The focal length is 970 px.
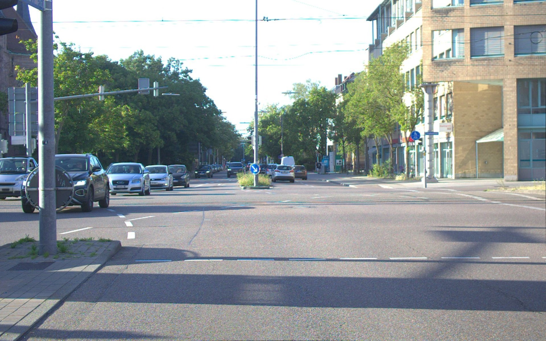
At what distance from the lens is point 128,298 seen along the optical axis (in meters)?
10.1

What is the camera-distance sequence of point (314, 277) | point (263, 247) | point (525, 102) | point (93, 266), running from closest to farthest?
point (314, 277) < point (93, 266) < point (263, 247) < point (525, 102)

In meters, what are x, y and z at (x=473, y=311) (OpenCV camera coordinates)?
(1.92, 1.37, 9.24)

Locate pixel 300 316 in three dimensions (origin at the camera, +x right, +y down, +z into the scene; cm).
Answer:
(27, 138, 904)

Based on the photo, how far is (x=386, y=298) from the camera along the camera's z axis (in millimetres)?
10039

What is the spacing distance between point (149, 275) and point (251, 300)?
2.38 meters

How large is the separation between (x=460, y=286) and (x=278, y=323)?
10.2 ft

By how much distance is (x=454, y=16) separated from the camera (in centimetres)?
6613

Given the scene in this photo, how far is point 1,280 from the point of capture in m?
11.6

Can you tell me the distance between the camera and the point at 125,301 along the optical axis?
9914 mm

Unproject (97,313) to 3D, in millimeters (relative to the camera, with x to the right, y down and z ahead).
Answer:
(-1639, 1370, 9183)

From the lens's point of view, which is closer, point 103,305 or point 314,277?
point 103,305

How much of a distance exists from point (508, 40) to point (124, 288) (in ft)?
189

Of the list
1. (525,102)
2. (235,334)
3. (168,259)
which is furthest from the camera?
(525,102)

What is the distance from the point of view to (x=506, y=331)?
27.1ft

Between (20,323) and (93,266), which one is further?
(93,266)

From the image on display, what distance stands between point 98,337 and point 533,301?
448 cm

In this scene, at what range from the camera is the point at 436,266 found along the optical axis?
12.7 metres

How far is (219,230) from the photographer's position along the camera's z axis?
18.6 metres

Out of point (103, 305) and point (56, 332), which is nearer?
point (56, 332)

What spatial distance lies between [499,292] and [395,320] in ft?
7.24

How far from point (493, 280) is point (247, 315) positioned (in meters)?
3.66

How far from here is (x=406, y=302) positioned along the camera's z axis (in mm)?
9726
